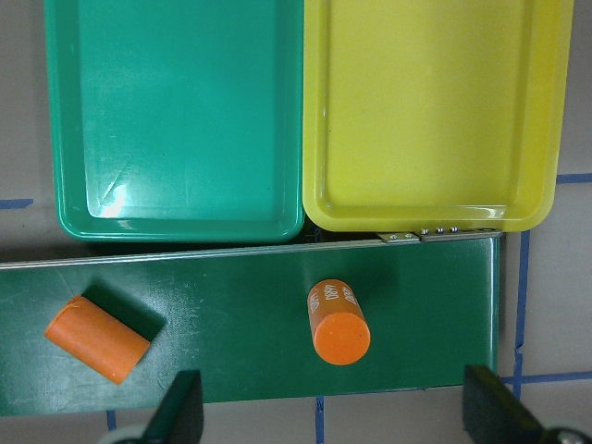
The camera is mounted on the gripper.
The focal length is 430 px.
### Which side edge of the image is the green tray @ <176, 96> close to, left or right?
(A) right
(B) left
B

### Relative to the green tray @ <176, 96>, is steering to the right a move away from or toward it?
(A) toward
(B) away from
B

